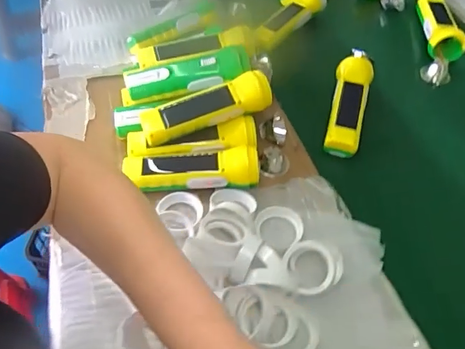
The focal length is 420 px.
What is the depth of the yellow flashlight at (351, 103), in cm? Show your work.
Endpoints: (359, 50), (336, 157)
Real size ≈ 15.6 cm
Size in pixels = √((359 − 336)² + (157 − 50)²) = 109 px
Distance from the camera = focal length × real size / size in pixels = 420 × 15.6 / 109 = 60.1 cm
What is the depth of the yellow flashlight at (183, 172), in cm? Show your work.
Endpoints: (121, 171), (259, 164)
Real size ≈ 16.8 cm
Size in pixels = √((259 − 121)² + (171 − 164)²) = 138 px
Distance from the camera = focal length × real size / size in pixels = 420 × 16.8 / 138 = 51.1 cm
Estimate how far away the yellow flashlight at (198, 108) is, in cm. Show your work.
Endpoints: (142, 129), (270, 86)
Real size ≈ 16.8 cm
Size in pixels = √((270 − 142)² + (129 − 86)²) = 135 px
Distance from the camera = focal length × real size / size in pixels = 420 × 16.8 / 135 = 52.3 cm
